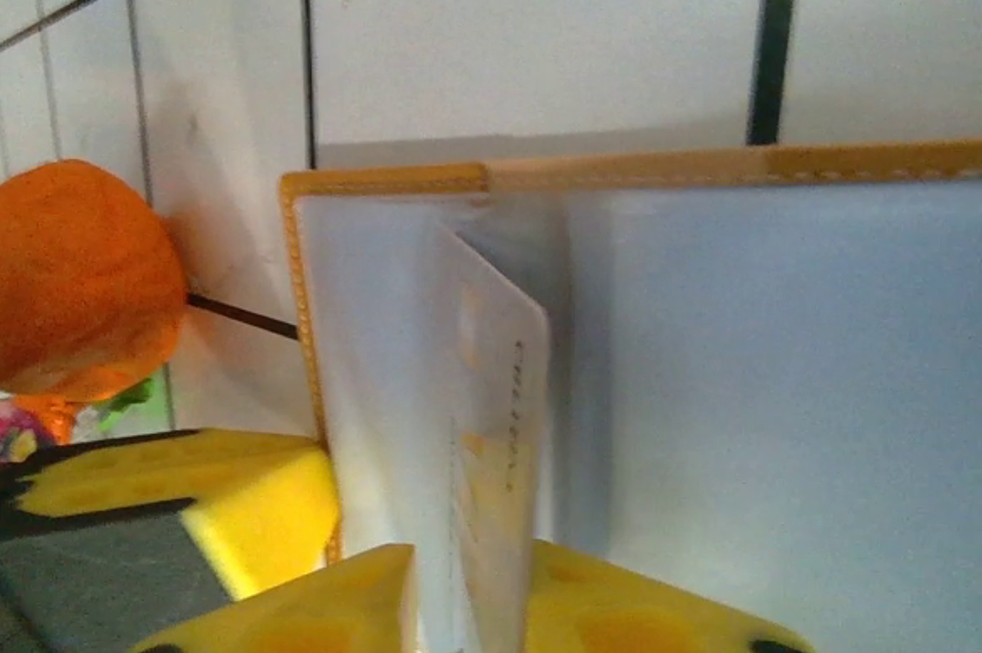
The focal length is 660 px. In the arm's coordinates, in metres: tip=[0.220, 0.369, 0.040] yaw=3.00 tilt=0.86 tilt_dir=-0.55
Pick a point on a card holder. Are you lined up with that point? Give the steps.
Card holder: at (748, 427)
Spot straight below the gripper: (460, 577)
Offset right in the picture ≈ 0.031 m
Offset up in the picture ≈ 0.024 m
Picture right, in the arm's axes = (cos(yaw), sin(yaw)) = (cos(3.00), sin(3.00)) = (-0.990, 0.141)
Picture up, in the arm's axes = (-sin(yaw), cos(yaw)) = (-0.141, -0.990)
Move = offset right * picture right + offset up * picture up = 0.031 * (-0.990, 0.141) + 0.024 * (-0.141, -0.990) = (-0.034, -0.019) m
Goal = tip + move = (0.220, 0.369) + (-0.034, -0.019) = (0.186, 0.350) m
Distance to move = sqrt((-0.034)^2 + (-0.019)^2) = 0.039 m
Lined up (within 0.02 m)? 0.039 >= 0.02, so no
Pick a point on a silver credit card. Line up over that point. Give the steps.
Silver credit card: at (496, 409)
Spot straight below the gripper: (460, 577)
Offset right in the picture ≈ 0.008 m
Offset up in the picture ≈ 0.025 m
Picture right, in the arm's axes = (cos(yaw), sin(yaw)) = (cos(3.00), sin(3.00)) = (-0.990, 0.141)
Picture up, in the arm's axes = (-sin(yaw), cos(yaw)) = (-0.141, -0.990)
Move = offset right * picture right + offset up * picture up = 0.008 * (-0.990, 0.141) + 0.025 * (-0.141, -0.990) = (-0.011, -0.024) m
Goal = tip + move = (0.220, 0.369) + (-0.011, -0.024) = (0.209, 0.345) m
Distance to move = sqrt((-0.011)^2 + (-0.024)^2) = 0.026 m
Lined up already (within 0.02 m)? 0.026 >= 0.02, so no
